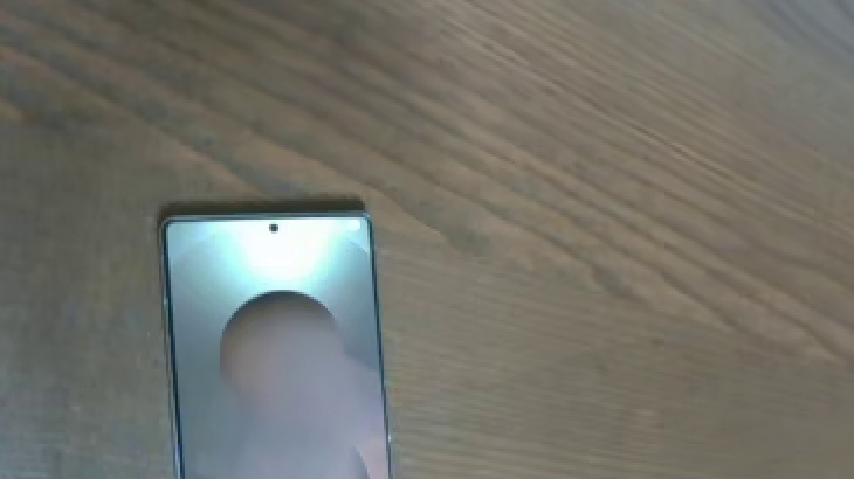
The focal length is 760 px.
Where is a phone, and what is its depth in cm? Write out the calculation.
Location: (272, 297)
Opposite edges: (177, 452), (389, 435)
Size in the image = sqrt((389 - 177)**2 + (452 - 435)**2) = 213 px
Actual size ~ 7.6 cm
Depth = focal length * actual size / size in the image = 760 * 7.6 / 213 = 27.1 cm
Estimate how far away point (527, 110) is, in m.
0.36
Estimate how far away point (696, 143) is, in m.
0.42
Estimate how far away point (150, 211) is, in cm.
26.7
